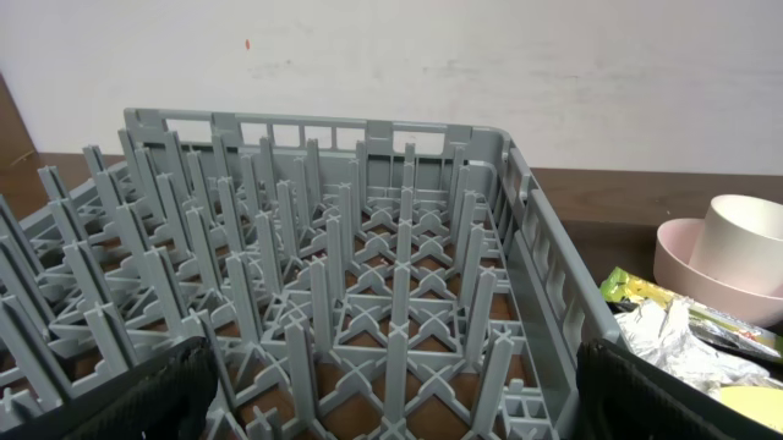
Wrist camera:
Along the gripper's pointing direction, would the pink saucer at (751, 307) lie beyond a 10 centimeters advance? (Y/N)
Y
The pink saucer sits on which side of the fingers, left or right?
Right
